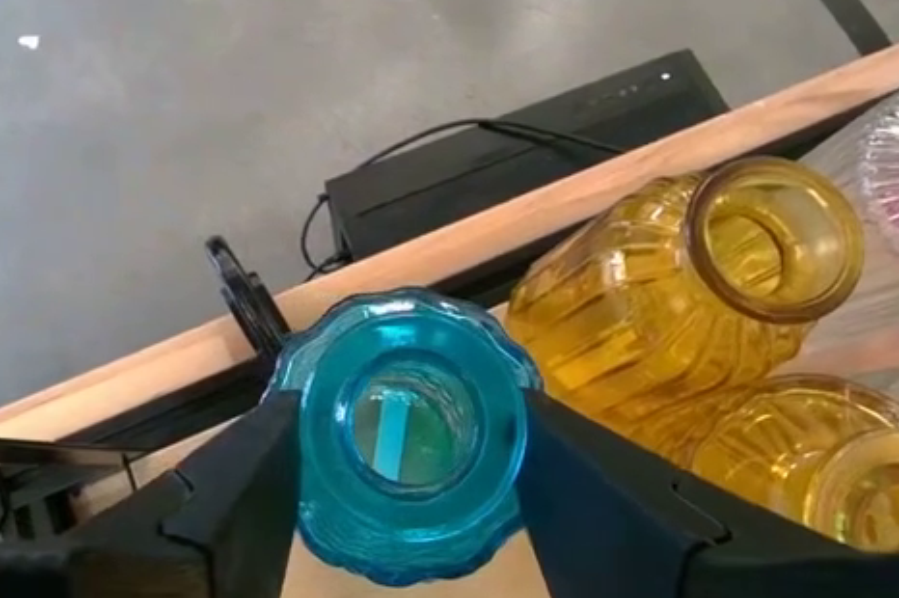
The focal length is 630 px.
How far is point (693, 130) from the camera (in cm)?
28.4
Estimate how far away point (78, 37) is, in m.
1.316
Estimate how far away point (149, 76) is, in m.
1.289
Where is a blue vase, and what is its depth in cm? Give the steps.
Pixel: (408, 371)
Edge pixels: (391, 293), (435, 577)
Apparent size = sqrt((435 - 391)^2 + (577 - 293)^2) = 287 px
Physical size: about 4.6 cm
Depth = focal length * physical size / apparent size = 630 * 4.6 / 287 = 10.1 cm
